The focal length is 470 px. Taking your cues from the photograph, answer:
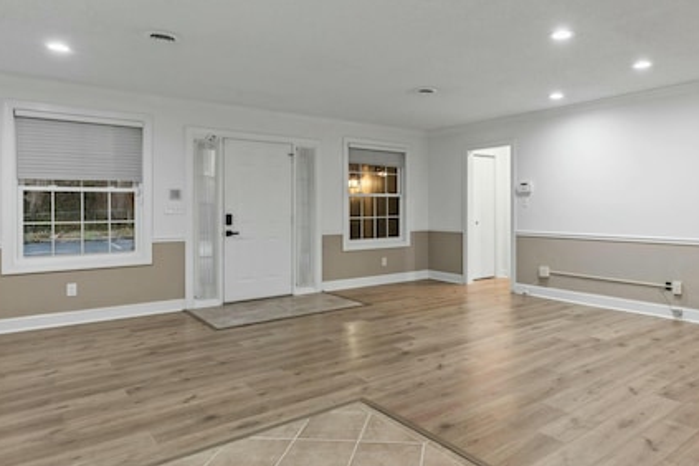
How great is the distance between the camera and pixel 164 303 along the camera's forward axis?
5798mm

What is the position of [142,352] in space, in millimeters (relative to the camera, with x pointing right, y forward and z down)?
(-1684, 4287, 990)

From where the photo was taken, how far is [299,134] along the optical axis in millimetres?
6561

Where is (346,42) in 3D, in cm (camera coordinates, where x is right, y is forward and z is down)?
(-1, 359, -147)

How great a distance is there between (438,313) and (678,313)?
2562 mm

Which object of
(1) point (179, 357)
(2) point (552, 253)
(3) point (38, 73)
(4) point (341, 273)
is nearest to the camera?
(1) point (179, 357)

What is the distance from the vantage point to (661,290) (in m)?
4.77

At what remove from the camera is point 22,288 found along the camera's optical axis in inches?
202

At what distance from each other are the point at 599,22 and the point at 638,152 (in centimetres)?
254

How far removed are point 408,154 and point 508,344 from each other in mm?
4252

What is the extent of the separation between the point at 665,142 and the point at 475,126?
2.76 m

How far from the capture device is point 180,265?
5859 mm

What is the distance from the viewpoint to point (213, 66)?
4.40 m

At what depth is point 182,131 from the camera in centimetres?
579

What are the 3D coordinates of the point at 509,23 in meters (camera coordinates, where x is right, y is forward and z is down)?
(1.12, 3.09, -1.45)

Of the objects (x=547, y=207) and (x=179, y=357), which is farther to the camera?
(x=547, y=207)

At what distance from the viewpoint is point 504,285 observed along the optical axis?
7062mm

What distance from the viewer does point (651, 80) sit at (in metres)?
4.31

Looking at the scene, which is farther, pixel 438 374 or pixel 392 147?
pixel 392 147

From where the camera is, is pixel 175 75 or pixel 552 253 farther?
pixel 552 253

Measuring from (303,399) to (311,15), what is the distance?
8.18 ft

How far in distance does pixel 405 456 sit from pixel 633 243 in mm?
4094

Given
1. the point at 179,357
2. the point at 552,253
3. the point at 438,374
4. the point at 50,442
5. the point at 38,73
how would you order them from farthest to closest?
the point at 552,253 → the point at 38,73 → the point at 179,357 → the point at 438,374 → the point at 50,442
